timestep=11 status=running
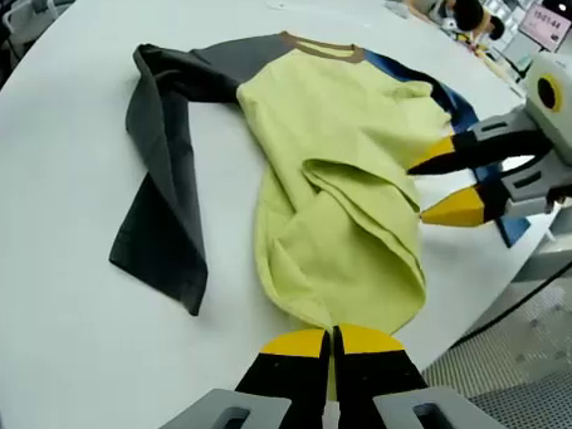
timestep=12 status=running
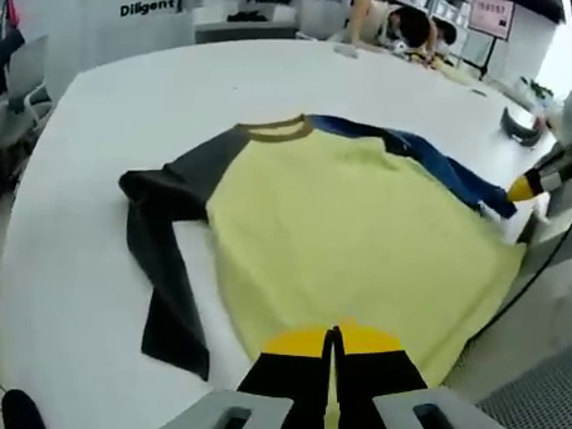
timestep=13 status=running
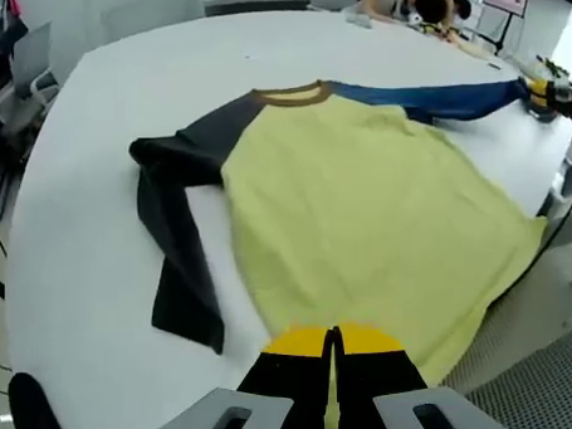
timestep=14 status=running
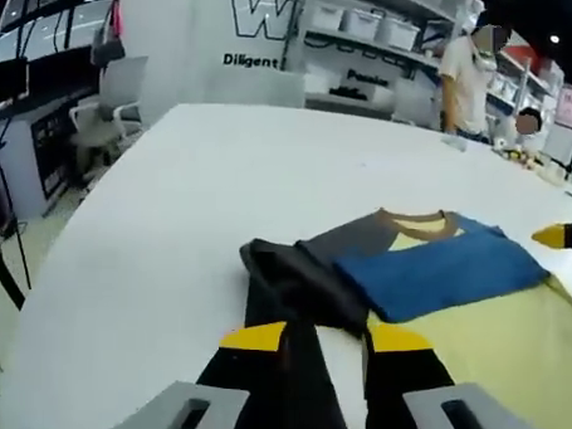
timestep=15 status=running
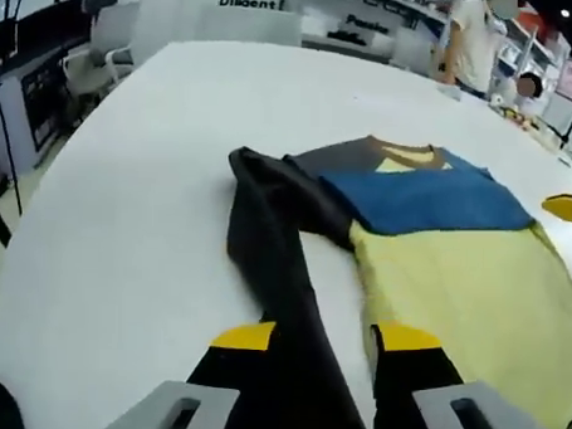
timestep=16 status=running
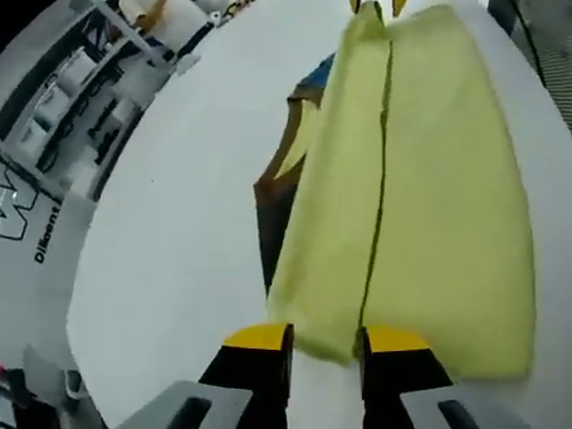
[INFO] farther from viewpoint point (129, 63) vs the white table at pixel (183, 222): Point (129, 63).
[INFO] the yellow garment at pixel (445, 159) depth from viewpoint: 6 inches.
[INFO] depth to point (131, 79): 71 inches.
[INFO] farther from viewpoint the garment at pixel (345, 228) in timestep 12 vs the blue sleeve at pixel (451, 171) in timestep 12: The blue sleeve.
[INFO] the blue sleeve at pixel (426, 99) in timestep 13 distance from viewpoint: 15 inches.
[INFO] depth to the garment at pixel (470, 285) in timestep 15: 7 inches.
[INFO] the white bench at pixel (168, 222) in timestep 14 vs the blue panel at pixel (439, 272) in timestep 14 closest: The blue panel.
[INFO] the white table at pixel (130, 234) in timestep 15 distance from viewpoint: 7 inches.
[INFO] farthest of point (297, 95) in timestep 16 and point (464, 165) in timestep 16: Point (297, 95) in timestep 16.
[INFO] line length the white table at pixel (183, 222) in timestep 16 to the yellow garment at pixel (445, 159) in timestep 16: 12 inches.
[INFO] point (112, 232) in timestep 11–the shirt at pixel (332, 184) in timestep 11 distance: 6 inches.
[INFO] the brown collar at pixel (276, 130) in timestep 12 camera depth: 17 inches.
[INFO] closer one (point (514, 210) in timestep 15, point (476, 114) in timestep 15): Point (514, 210) in timestep 15.
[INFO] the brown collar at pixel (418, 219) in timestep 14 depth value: 14 inches.
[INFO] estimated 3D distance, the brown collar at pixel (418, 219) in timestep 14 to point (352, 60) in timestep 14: 104 inches.
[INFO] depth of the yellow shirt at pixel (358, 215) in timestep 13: 10 inches.
